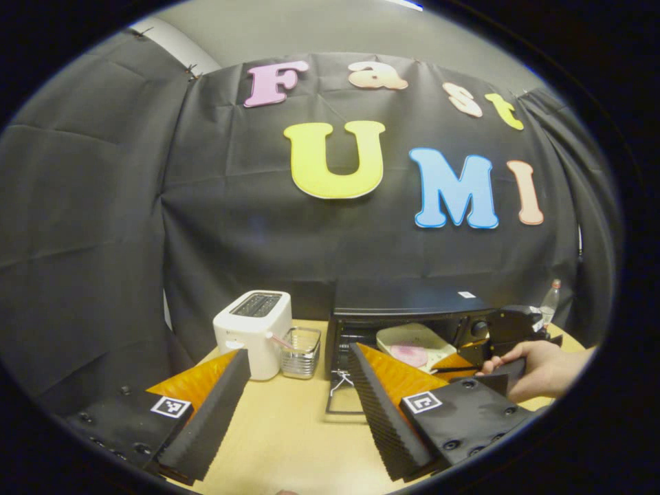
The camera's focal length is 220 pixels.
[INFO] point [232, 135]–the oven at [408, 309] distance: 33.8 inches
[INFO] point [280, 311]–point [259, 361] distance: 5.2 inches
[INFO] point [212, 122]–point [299, 411] distance: 43.3 inches
[INFO] point [436, 233]–point [254, 297] distance: 24.4 inches
[INFO] farther target (point [299, 411], point [259, 361]): point [259, 361]
[INFO] closer one (point [232, 135], the oven at [408, 309]): the oven at [408, 309]
[INFO] point [436, 233] camera distance: 27.5 inches
[INFO] point [280, 311] z-depth: 17.4 inches
